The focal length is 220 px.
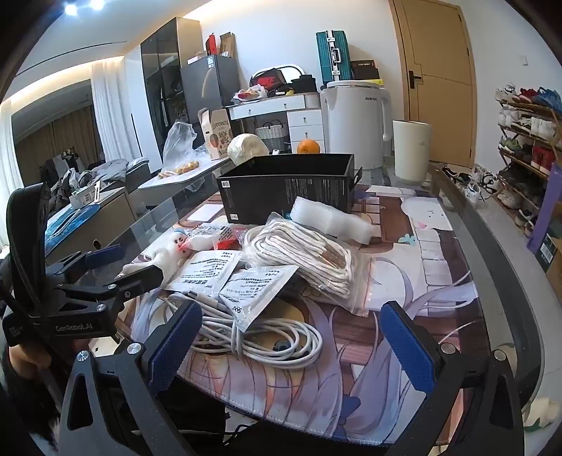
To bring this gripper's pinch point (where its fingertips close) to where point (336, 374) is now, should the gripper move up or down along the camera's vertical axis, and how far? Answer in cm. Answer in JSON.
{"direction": "down", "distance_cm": 5.4}

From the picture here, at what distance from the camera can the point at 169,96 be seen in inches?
79.57

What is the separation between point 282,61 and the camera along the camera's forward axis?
1.789 metres

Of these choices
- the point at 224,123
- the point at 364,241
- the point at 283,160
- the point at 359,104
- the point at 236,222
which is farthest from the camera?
the point at 224,123

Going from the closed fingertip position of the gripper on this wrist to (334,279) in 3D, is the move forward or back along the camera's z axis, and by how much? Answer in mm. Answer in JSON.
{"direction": "forward", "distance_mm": 46}

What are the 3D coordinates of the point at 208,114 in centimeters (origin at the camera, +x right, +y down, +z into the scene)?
(-50.8, -79.0, 108.0)

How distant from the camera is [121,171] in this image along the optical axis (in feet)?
4.454

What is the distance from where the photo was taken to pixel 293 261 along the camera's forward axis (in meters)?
0.180

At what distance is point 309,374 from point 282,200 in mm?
201

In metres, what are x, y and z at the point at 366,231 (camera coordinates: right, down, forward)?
(0.081, -0.012, 0.221)

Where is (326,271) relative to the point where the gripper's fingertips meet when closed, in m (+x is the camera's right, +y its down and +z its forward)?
(0.028, -0.013, 0.047)

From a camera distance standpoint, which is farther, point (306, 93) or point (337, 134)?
point (306, 93)

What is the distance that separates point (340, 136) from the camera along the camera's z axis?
1.539ft

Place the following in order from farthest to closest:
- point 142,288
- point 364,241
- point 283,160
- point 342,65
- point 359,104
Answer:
point 342,65
point 359,104
point 283,160
point 364,241
point 142,288

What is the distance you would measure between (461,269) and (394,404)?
16.4cm

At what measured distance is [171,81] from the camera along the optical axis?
189.0 cm

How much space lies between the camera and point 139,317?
0.178 meters

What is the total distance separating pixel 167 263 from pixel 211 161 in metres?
1.201

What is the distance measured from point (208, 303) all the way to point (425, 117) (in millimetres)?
2635

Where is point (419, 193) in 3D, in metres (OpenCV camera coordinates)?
(0.235, -0.091, 0.341)

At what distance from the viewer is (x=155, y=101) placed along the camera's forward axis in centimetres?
204.7

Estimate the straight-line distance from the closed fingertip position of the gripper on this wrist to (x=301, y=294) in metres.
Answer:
0.065

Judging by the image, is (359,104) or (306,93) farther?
(306,93)

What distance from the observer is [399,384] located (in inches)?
4.31

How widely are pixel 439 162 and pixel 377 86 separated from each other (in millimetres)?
2268

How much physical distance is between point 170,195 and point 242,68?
207.9 cm
